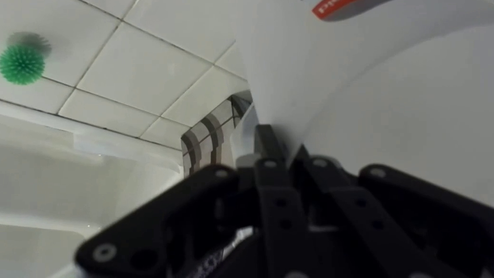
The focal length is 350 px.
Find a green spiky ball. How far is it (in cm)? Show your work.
Position in the image: (21, 64)
Opposite edges: (21, 44), (21, 84)
Apparent size = 84 - 44 = 40 px
True size ≈ 3.7 cm
Depth = focal length × true size / apparent size = 350 × 3.7 / 40 = 32.4 cm
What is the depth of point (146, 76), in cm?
38.8
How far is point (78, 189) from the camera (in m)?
0.759
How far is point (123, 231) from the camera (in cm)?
9.2
